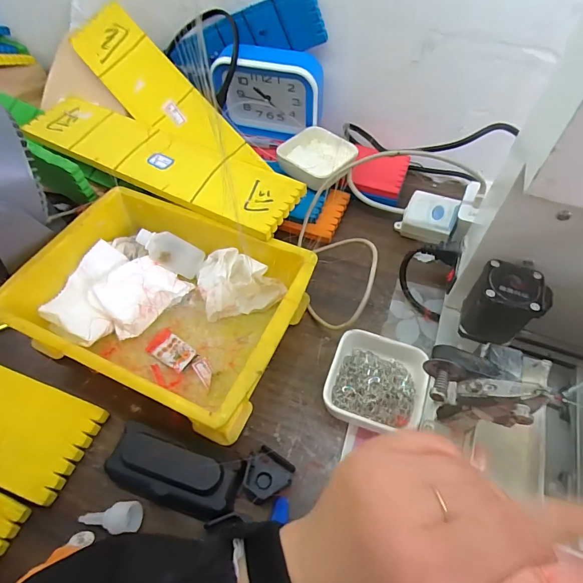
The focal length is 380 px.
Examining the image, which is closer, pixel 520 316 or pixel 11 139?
pixel 520 316

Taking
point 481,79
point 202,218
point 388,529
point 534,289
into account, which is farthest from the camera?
point 481,79

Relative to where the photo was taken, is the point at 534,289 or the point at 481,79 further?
the point at 481,79

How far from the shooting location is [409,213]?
45.3 cm

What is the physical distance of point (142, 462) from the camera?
0.299 metres

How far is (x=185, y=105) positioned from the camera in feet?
1.564

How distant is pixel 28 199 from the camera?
14.50 inches

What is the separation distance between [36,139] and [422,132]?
18.72 inches

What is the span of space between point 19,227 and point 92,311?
0.109m

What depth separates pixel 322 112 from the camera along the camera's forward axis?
1.702 ft

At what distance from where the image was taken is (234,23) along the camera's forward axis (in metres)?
0.458

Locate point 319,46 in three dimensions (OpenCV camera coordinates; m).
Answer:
(0.034, -0.298, 0.467)

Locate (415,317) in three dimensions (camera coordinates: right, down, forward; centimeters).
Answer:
(13.0, 2.8, 40.2)

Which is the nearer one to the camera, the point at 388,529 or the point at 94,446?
the point at 388,529

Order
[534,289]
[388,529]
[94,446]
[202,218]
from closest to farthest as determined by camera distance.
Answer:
1. [388,529]
2. [534,289]
3. [94,446]
4. [202,218]

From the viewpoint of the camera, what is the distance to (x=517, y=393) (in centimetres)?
20.8

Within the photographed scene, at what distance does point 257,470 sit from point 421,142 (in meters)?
0.437

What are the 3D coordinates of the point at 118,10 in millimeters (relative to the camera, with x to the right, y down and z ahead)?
(-223, -363, 495)

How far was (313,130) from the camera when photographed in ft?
1.642

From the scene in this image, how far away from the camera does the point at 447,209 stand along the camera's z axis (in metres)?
0.444

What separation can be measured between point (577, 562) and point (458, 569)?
0.704ft

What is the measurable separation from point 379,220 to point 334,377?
233mm
